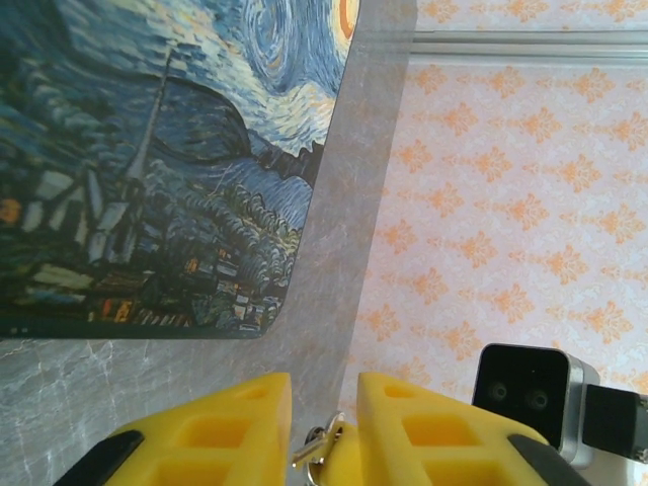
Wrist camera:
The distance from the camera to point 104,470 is 2.1 inches.
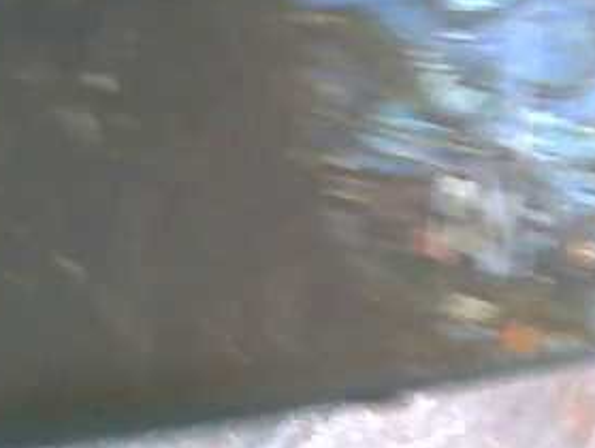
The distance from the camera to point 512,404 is 10.4 inches.
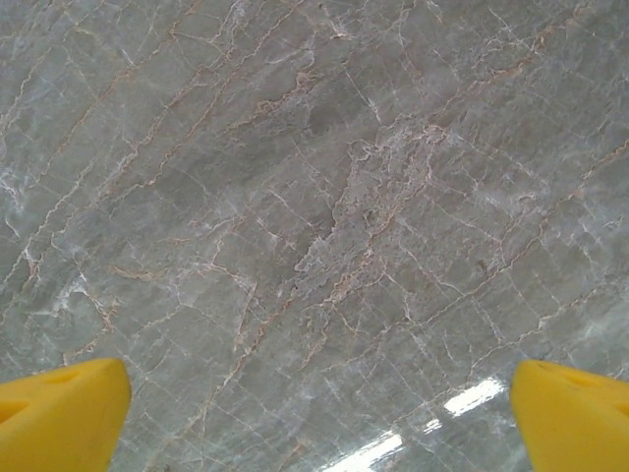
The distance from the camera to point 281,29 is 7.4 inches.
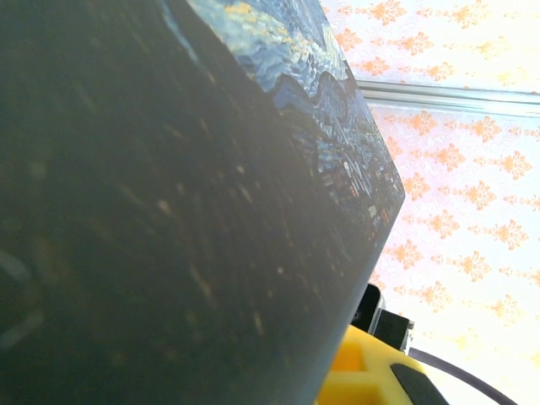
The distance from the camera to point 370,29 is 22.9 inches.
